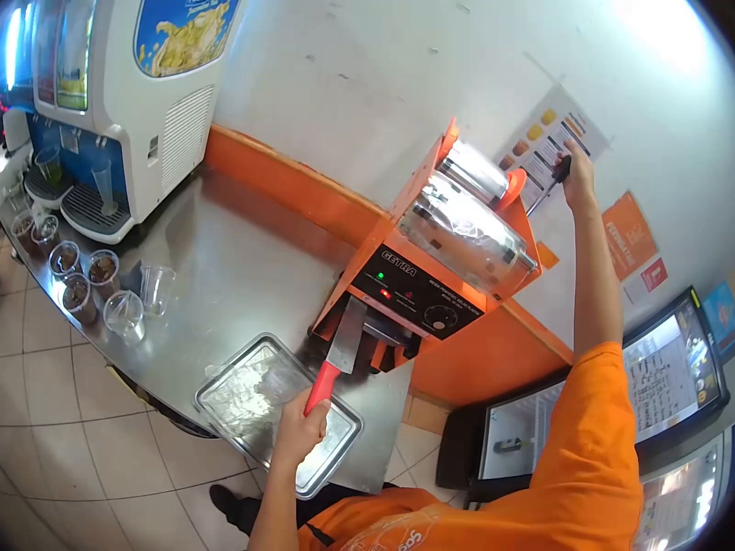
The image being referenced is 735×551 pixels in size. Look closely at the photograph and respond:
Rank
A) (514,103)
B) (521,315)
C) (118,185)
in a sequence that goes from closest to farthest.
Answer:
(118,185) < (514,103) < (521,315)

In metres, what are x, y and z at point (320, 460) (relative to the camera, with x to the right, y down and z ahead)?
(-0.092, 0.391, 0.499)

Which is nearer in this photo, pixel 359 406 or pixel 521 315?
pixel 359 406

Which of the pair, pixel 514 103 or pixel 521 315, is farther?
pixel 521 315

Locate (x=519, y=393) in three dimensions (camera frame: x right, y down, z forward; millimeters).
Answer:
(840, 636, 1282)

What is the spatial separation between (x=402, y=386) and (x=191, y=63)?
0.91 m

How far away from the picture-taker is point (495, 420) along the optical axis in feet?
4.25

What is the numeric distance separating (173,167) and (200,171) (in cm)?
23.1

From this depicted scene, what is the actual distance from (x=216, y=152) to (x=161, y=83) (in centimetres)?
42.9

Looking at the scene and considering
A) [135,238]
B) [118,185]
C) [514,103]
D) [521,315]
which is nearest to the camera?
[118,185]

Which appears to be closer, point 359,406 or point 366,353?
point 359,406

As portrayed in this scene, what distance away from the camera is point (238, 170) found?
0.77 meters

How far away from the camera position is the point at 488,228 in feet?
1.05

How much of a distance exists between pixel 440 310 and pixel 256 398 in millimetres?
403

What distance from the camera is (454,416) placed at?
5.033 ft

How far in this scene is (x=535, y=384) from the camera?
1.22 m

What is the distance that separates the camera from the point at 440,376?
5.146ft

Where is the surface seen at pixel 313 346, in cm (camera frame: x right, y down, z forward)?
(-12.7, 16.9, 65.3)

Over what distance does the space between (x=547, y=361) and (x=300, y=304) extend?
3.930ft

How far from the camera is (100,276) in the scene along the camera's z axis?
0.38 m

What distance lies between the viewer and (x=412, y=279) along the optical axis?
1.396 ft

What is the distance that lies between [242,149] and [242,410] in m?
0.71

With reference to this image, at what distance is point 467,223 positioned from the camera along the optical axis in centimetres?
31.5
